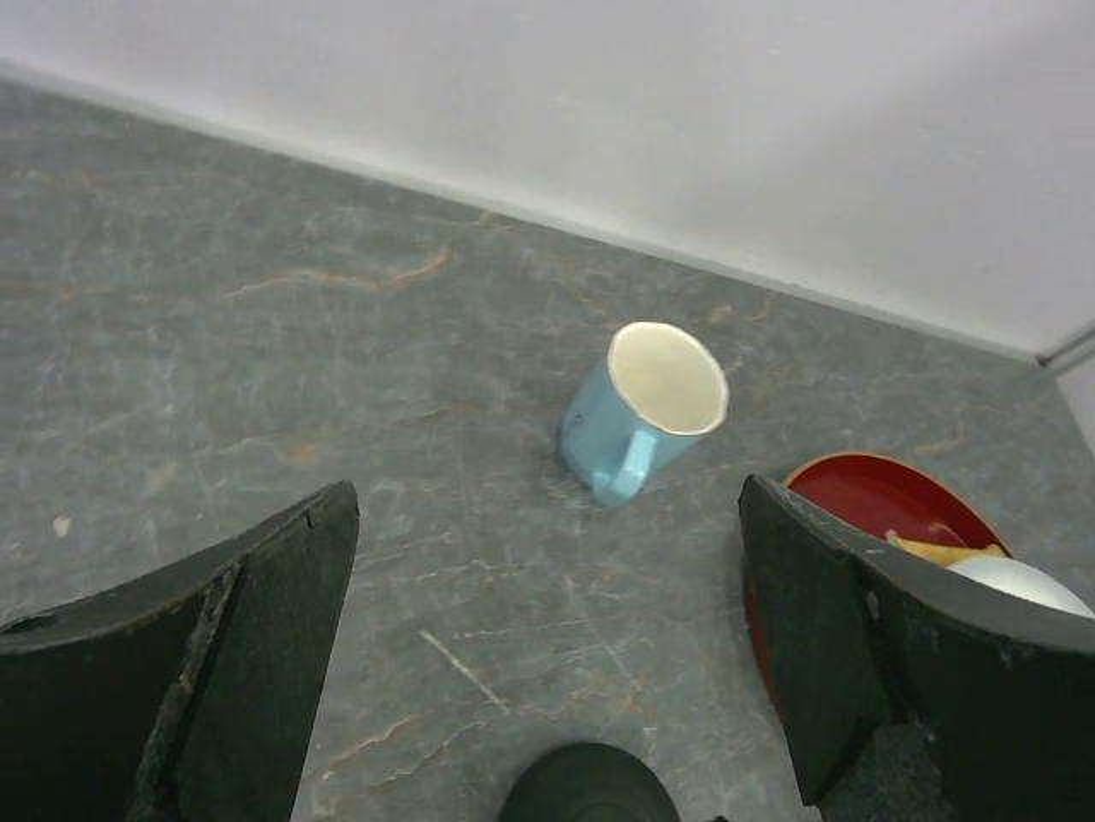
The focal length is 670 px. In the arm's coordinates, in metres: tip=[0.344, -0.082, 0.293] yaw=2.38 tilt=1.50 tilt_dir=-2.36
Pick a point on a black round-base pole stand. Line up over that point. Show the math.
Black round-base pole stand: at (587, 780)
Spot straight below the gripper: (373, 725)
Error right in the picture ≈ 0.119 m
Error up in the picture ≈ -0.023 m
Picture right, in the arm's axes = (cos(yaw), sin(yaw)) = (cos(2.38), sin(2.38)) = (-0.724, 0.690)
Picture up, in the arm's axes = (-sin(yaw), cos(yaw)) = (-0.690, -0.724)
Move = error right × picture right + error up × picture up = 0.119 × (-0.724, 0.690) + (-0.023) × (-0.690, -0.724) = (-0.070, 0.099) m
Goal = tip + move = (0.344, -0.082) + (-0.070, 0.099) = (0.274, 0.017) m
Length of the move = √((-0.070)² + 0.099²) = 0.121 m
Lined up before moving (within 0.02 m)? 0.121 ≥ 0.02, so no
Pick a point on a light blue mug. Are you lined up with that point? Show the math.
Light blue mug: at (656, 394)
Spot straight below the gripper: (373, 725)
Error right in the picture ≈ 0.146 m
Error up in the picture ≈ 0.201 m
Picture right, in the arm's axes = (cos(yaw), sin(yaw)) = (cos(2.38), sin(2.38)) = (-0.724, 0.690)
Picture up, in the arm's axes = (-sin(yaw), cos(yaw)) = (-0.690, -0.724)
Move = error right × picture right + error up × picture up = 0.146 × (-0.724, 0.690) + 0.201 × (-0.690, -0.724) = (-0.244, -0.045) m
Goal = tip + move = (0.344, -0.082) + (-0.244, -0.045) = (0.100, -0.127) m
Length of the move = √((-0.244)² + (-0.045)²) = 0.248 m
Lined up (within 0.02 m)? 0.248 ≥ 0.02, so no
